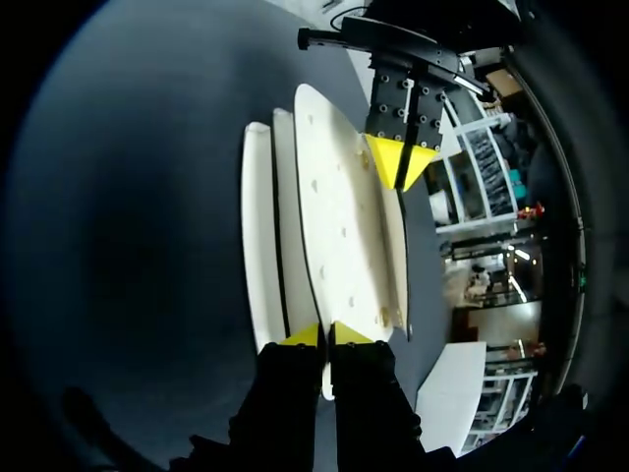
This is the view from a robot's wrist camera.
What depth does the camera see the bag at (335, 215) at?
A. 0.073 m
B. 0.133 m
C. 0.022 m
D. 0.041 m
B
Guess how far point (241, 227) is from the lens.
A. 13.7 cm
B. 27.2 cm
A
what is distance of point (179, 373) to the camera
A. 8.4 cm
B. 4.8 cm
A
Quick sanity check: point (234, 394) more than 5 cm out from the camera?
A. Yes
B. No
A
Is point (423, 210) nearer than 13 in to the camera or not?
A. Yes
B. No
B
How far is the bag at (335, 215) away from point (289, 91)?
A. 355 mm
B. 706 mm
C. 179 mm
C
